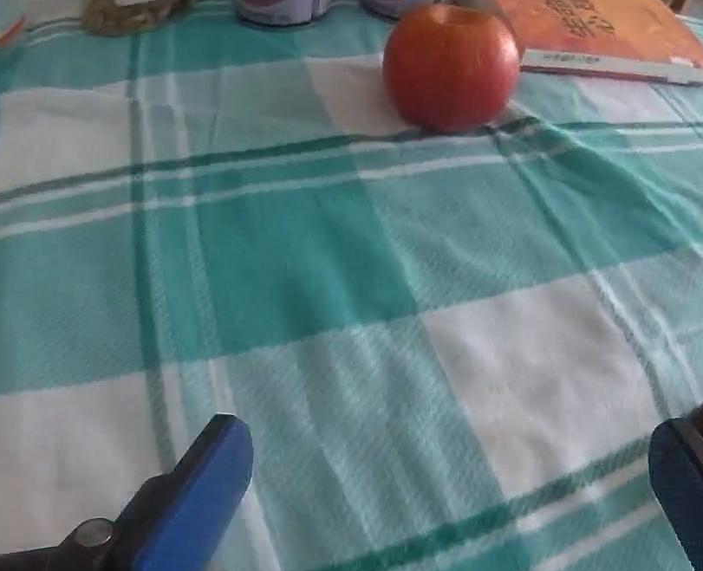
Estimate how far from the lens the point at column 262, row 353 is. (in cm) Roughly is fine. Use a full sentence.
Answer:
Seen from the camera, the point at column 262, row 353 lies at a depth of 18 centimetres.
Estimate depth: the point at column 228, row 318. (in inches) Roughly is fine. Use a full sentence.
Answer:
The range from the camera to the point at column 228, row 318 is 7 inches.
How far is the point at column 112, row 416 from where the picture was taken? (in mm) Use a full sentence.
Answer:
The range from the camera to the point at column 112, row 416 is 160 millimetres.
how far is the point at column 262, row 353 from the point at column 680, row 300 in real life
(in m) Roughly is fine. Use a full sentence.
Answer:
Going straight from the point at column 680, row 300 to the point at column 262, row 353 covers 0.18 metres.
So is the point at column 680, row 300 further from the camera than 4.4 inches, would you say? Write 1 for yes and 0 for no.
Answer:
1
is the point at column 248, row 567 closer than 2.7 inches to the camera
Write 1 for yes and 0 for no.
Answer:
0
